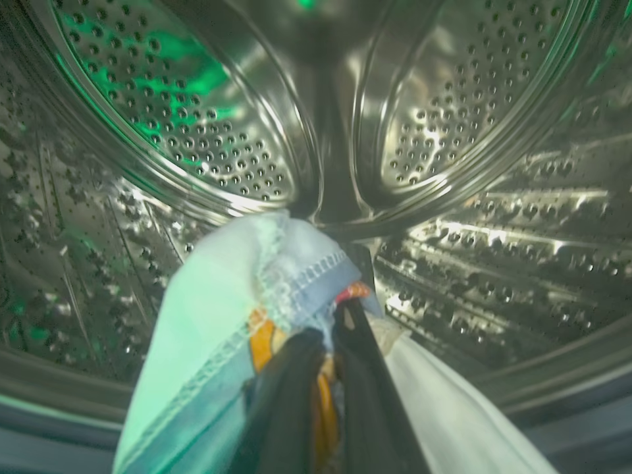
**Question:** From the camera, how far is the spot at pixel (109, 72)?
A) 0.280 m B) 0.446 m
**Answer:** A

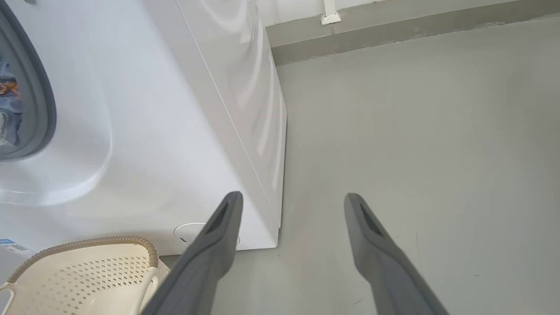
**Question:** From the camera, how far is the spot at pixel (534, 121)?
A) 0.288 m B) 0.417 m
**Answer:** B

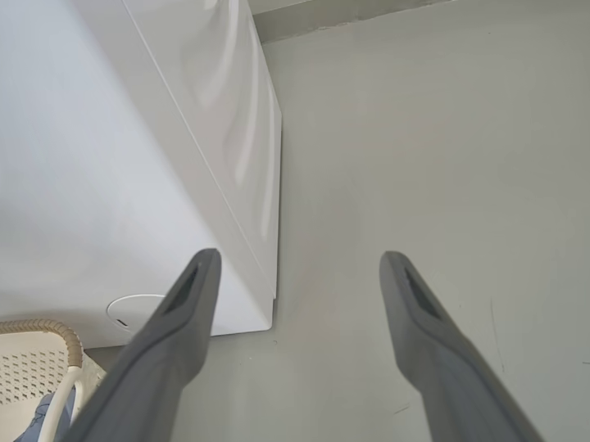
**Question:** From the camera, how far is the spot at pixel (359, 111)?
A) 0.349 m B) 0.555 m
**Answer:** B

